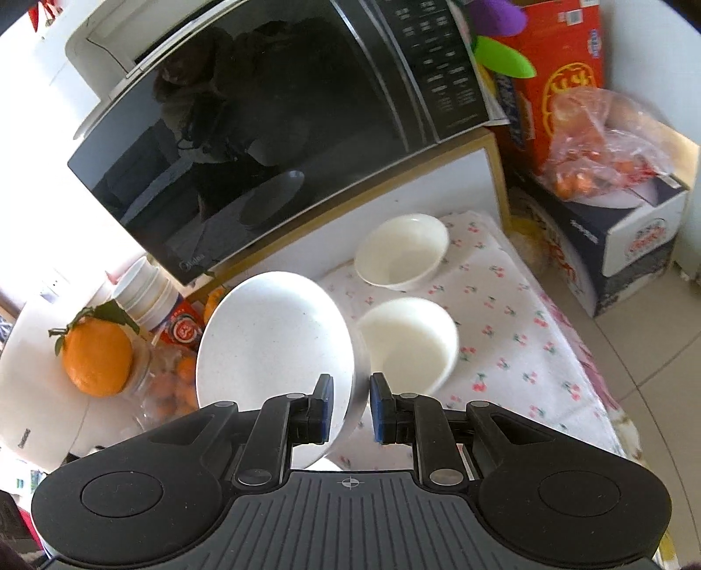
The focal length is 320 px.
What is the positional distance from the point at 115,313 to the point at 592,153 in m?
0.73

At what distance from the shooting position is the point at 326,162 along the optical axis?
1.078 feet

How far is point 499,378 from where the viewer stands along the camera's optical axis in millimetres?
277

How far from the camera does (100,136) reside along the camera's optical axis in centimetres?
24.0

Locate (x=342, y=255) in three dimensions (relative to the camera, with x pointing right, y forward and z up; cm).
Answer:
(-1.4, 47.3, 7.1)

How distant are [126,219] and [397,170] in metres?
0.35

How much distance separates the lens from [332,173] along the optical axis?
339 mm

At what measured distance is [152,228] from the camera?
336mm

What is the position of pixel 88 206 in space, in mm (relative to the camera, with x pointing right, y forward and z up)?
(-371, 336, 138)

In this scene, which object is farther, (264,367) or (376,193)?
(376,193)

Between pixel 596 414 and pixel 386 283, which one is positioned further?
pixel 386 283

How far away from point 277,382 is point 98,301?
1.228 ft

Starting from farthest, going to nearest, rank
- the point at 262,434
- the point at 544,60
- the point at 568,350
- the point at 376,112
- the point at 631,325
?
the point at 631,325 → the point at 544,60 → the point at 376,112 → the point at 568,350 → the point at 262,434

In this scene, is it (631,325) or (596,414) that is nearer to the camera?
(596,414)

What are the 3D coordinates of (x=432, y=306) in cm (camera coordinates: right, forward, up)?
(7.7, 30.8, -0.2)

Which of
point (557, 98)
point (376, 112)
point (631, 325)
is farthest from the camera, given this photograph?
point (631, 325)

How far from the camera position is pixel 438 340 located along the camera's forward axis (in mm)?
310

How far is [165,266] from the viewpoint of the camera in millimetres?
378

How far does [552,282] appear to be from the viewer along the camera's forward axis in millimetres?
629

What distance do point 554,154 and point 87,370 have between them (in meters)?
0.75

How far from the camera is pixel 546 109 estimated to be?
1.341 ft

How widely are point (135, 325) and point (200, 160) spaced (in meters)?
0.24

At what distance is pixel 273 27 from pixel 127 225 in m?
0.28
